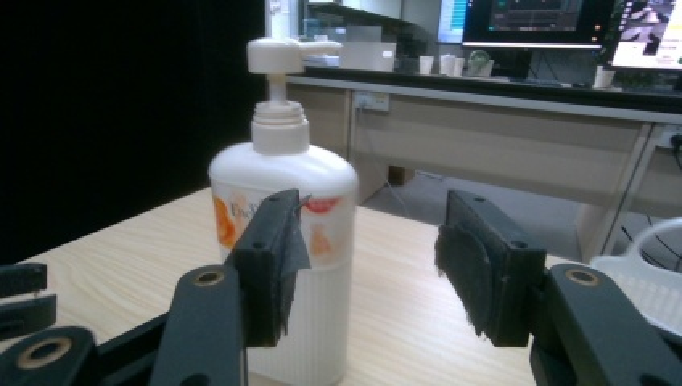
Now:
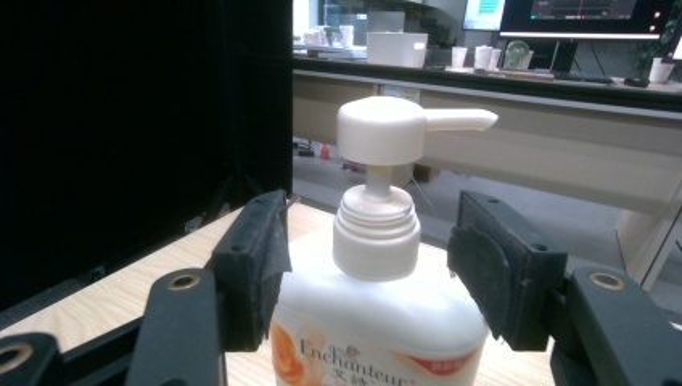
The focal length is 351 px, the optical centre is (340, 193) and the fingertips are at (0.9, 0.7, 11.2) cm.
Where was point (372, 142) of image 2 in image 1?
[264, 58]
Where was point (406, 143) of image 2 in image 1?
[286, 60]
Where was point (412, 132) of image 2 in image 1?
[288, 53]
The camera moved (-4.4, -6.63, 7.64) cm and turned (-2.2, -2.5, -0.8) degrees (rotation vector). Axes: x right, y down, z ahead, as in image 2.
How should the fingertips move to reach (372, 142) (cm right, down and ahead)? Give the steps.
Match in image 1: (264, 58)
Lens distortion: small
With the camera's turn undone = (264, 58) rotated by (2.2, 2.5, 0.8) degrees = (281, 43)
Disparity in y = 43 - 142 = -99 px
Pixels from centre = 43 - 193 = -150 px
Depth = (focal length · move down - pixels from centre · move ahead) / disparity = (351 · (-6.63) - (-150) · 7.64) / (-99) = (-2327.13 - (-1146)) / (-99) = -1181.13 / (-99) = 11.9 cm
Right of the camera = (x - centre x) · depth / focal length = (372 - 340) · 11.9 / 351 = 1.1 cm
Down from the camera = (y - centre y) · depth / focal length = (142 - 193) · 11.9 / 351 = -1.7 cm
Offset = (right, down, depth) - fingertips = (1.1, -1.7, 11.9) - (0.9, 0.7, 11.2) = (0.2, -2.4, 0.7) cm
Between the fingers? no
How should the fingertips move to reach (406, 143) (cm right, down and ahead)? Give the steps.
Match in image 1: (286, 60)
Lens distortion: small
With the camera's turn undone = (286, 60) rotated by (2.2, 2.5, 0.8) degrees = (303, 45)
Disparity in x = 303 - 406 = -103 px
Pixels from centre = 303 - 340 = -37 px
Depth = (focal length · move right - pixels from centre · move ahead) / disparity = (351 · (-4.4) - (-37) · 7.64) / (-103) = (-1544.4 - (-282.68)) / (-103) = -1261.72 / (-103) = 12.2 cm
Right of the camera = (x - centre x) · depth / focal length = (406 - 340) · 12.2 / 351 = 2.3 cm
Down from the camera = (y - centre y) · depth / focal length = (143 - 193) · 12.2 / 351 = -1.7 cm
Offset = (right, down, depth) - fingertips = (2.3, -1.7, 12.2) - (0.9, 0.7, 11.2) = (1.4, -2.4, 1.0) cm
Between the fingers? no
